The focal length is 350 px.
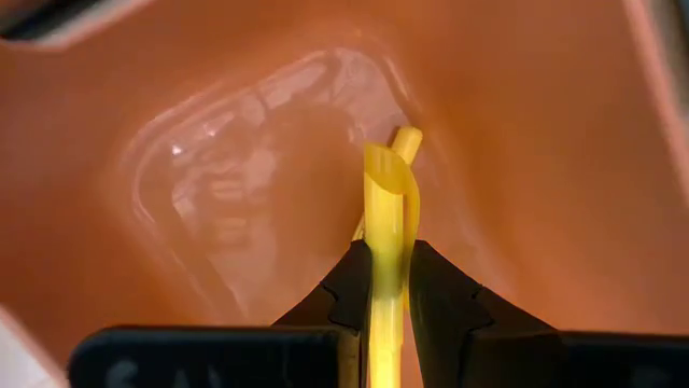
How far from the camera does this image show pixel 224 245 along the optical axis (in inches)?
4.82

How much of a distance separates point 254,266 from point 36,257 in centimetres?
6.0

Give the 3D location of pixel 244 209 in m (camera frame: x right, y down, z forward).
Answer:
(-0.036, 0.004, 0.121)

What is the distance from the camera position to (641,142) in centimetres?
6.5

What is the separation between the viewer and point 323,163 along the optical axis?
12.3 centimetres

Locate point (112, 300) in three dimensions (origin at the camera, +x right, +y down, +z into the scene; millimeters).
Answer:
(-70, 30, 102)

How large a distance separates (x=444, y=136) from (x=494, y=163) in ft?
0.074

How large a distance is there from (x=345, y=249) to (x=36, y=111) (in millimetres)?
94

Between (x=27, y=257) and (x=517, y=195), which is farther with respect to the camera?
(x=517, y=195)

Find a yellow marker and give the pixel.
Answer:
[389, 199]

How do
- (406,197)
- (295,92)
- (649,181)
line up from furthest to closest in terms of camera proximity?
(295,92) → (406,197) → (649,181)

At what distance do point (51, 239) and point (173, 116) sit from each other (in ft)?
0.155

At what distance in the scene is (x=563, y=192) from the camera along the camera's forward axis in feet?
0.290

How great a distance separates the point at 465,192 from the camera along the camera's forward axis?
0.437 ft

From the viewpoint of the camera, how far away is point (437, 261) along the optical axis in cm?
8.8

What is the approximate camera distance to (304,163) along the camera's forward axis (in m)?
0.122

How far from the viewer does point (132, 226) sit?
0.372 feet

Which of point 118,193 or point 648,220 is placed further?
point 118,193
